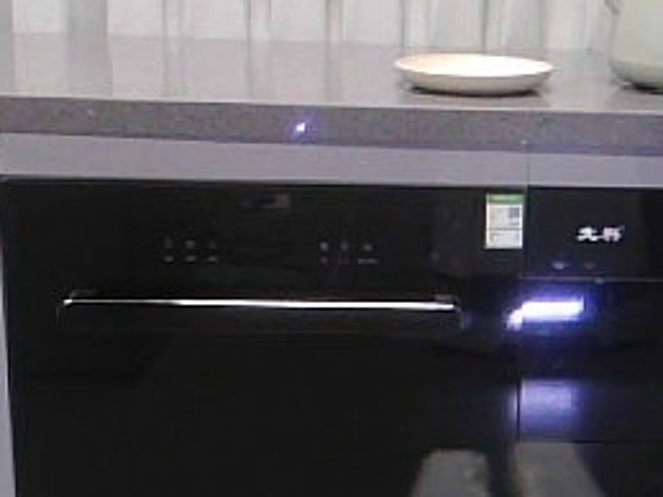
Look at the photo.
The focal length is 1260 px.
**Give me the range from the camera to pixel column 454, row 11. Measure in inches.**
77.7

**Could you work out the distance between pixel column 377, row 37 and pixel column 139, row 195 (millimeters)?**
687

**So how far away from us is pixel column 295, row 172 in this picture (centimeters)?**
142.2

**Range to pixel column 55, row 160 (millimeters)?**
1434

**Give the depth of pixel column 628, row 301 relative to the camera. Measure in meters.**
1.436

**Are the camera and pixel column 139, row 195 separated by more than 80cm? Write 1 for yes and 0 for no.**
1

